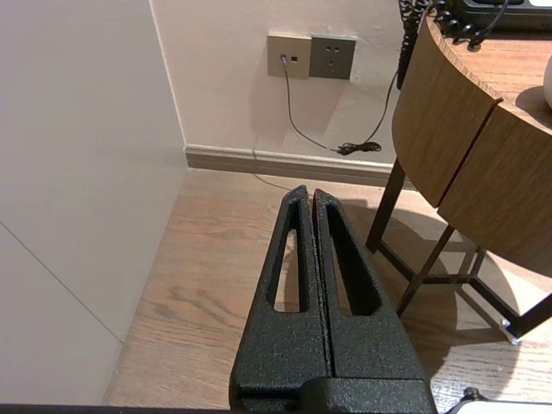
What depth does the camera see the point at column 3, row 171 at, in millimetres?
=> 436
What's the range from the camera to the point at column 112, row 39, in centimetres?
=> 65.6
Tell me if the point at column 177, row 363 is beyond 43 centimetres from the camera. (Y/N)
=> Y
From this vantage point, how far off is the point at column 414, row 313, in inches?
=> 34.7
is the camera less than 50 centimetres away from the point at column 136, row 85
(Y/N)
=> N
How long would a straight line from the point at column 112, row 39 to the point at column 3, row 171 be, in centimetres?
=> 33.6
